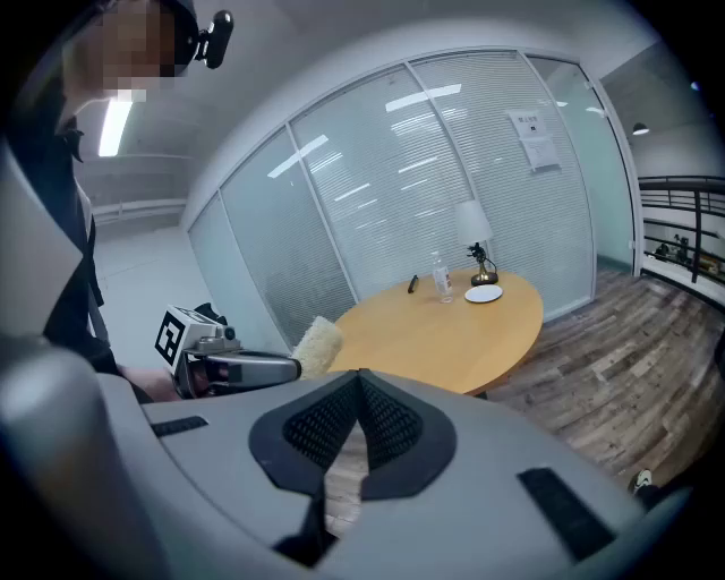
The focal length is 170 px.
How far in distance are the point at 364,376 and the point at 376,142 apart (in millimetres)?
1483

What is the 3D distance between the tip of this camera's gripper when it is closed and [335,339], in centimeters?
9.0

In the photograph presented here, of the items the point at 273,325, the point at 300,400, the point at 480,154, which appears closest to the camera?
the point at 300,400

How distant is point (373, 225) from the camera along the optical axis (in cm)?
126.3

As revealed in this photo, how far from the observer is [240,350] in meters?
0.195

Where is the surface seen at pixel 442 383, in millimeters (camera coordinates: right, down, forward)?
(190, 231, 361)

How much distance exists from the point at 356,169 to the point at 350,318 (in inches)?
43.08

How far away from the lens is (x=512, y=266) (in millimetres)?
1053

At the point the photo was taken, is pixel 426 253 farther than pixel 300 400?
Yes

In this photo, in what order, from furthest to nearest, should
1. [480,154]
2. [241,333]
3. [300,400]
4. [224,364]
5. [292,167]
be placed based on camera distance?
[241,333] → [292,167] → [480,154] → [224,364] → [300,400]

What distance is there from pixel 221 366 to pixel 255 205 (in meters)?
1.853

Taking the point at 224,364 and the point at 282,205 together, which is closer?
the point at 224,364

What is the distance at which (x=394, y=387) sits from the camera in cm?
8.0

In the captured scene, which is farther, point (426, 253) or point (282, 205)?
point (282, 205)

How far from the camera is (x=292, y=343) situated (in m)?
1.917

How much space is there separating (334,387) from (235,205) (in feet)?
7.283

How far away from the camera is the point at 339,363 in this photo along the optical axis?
606 millimetres

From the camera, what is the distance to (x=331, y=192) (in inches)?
49.31

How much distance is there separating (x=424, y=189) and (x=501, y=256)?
75.5cm

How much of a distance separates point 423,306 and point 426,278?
449mm

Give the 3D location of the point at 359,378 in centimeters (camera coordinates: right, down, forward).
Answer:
(-0.2, 5.5, 9.6)

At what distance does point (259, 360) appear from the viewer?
0.501ft

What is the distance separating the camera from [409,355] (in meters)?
0.507

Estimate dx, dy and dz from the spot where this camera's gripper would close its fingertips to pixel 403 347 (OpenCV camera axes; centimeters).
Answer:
(14.5, 15.0, 45.2)

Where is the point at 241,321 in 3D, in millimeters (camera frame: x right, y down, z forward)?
(-1693, 468, 2077)

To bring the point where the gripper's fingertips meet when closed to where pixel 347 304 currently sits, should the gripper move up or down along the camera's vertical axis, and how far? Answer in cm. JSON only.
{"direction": "down", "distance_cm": 9.7}

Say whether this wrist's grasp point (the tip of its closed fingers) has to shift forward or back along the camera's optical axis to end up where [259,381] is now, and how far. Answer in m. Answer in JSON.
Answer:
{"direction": "forward", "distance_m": 0.042}
